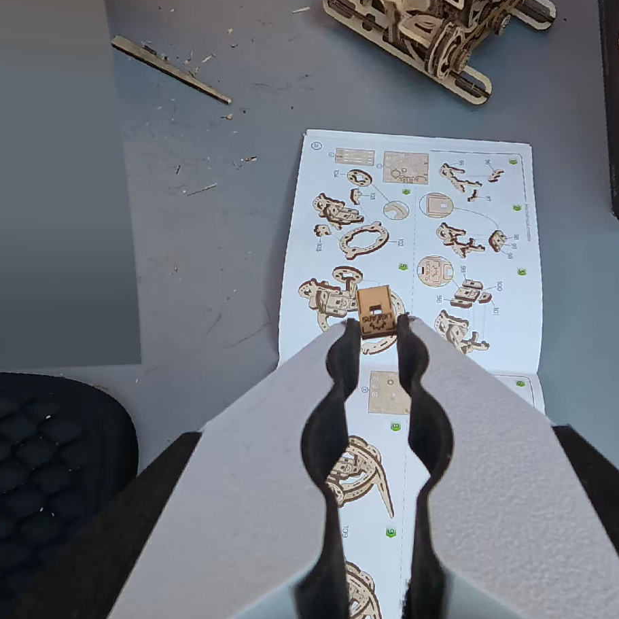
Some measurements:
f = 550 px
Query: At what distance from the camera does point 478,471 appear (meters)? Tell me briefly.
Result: The camera is 0.081 m from point 478,471.
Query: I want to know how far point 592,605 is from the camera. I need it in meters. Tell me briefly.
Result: About 0.058 m from the camera.
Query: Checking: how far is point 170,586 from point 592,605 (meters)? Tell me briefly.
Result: roughly 0.053 m
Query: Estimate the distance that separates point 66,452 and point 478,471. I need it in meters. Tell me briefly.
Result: Roughly 0.246 m in a straight line.
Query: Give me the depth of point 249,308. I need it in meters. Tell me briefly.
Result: Looks like 0.319 m.
